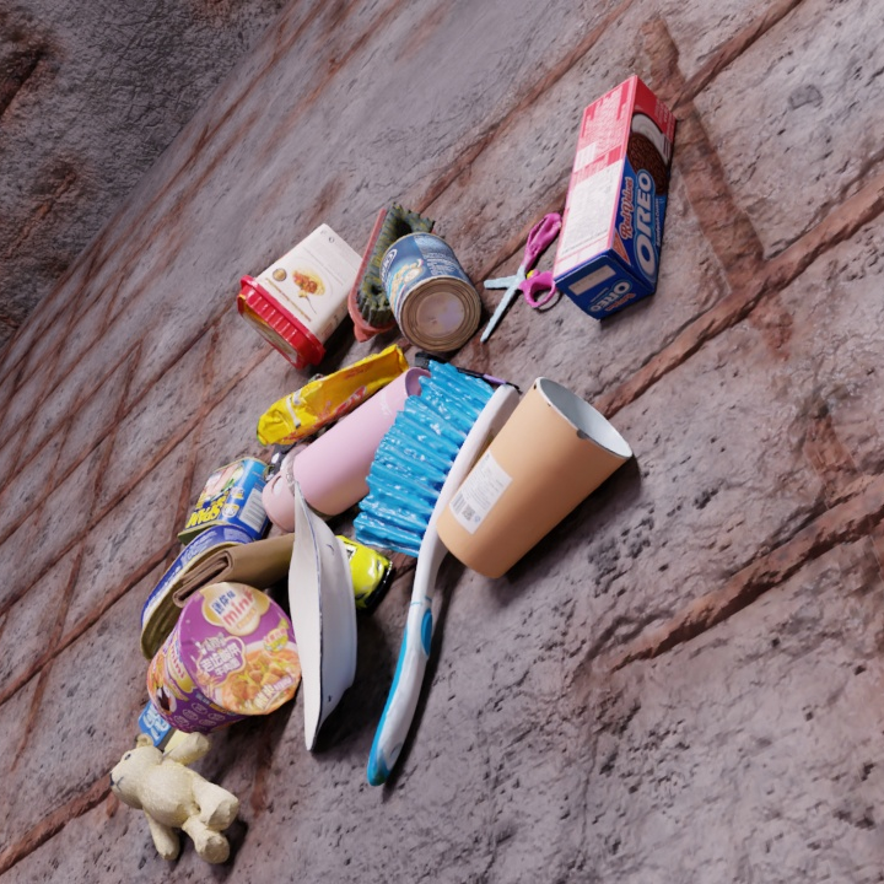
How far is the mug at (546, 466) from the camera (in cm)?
74.3
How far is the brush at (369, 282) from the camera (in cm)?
115.6
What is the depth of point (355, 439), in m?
0.946
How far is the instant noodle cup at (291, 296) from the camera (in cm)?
122.0
